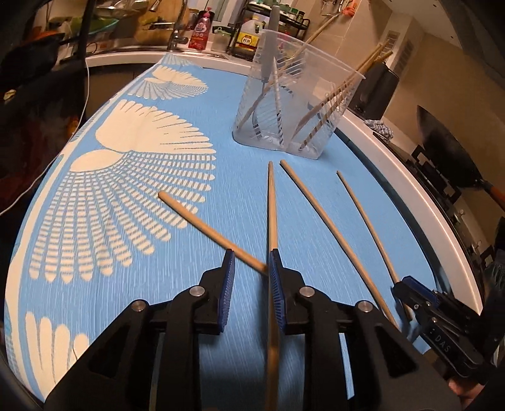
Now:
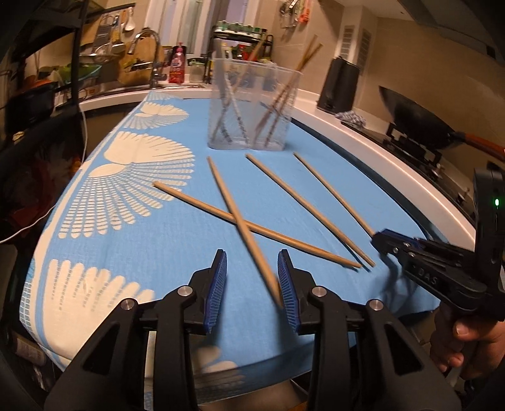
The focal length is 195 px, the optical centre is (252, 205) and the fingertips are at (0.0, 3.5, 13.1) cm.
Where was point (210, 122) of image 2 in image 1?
[241, 107]
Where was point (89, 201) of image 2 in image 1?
[66, 216]
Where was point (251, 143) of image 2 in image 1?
[286, 144]
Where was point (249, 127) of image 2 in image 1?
[287, 125]
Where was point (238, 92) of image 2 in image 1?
[282, 78]
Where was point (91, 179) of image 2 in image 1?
[73, 175]
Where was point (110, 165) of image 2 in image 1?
[102, 153]
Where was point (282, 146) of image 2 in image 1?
[318, 155]
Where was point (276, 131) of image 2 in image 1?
[317, 136]
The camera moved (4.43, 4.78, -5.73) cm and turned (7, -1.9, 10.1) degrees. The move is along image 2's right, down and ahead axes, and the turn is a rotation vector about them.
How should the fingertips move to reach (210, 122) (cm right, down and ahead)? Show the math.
Same point in image 1: (241, 107)
Lens distortion: too large to triangulate
Depth by eye ≈ 29.2 cm
Right of the camera ≈ -7.0 cm
Down from the camera ≈ -13.6 cm
Offset = (right, down, depth) - fingertips = (-7.0, -13.6, 29.2) - (0.0, 3.5, 13.1) = (-7.0, -17.1, 16.1) cm
Between the fingers? no
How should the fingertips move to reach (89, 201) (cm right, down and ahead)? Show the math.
Same point in image 1: (66, 216)
Lens distortion: too large to triangulate
Depth by eye ≈ 15.4 cm
Right of the camera ≈ -17.6 cm
Down from the camera ≈ -0.5 cm
Offset = (right, down, depth) - fingertips = (-17.6, -0.5, 15.4) - (0.0, 3.5, 13.1) = (-17.6, -4.0, 2.3) cm
Between the fingers? no
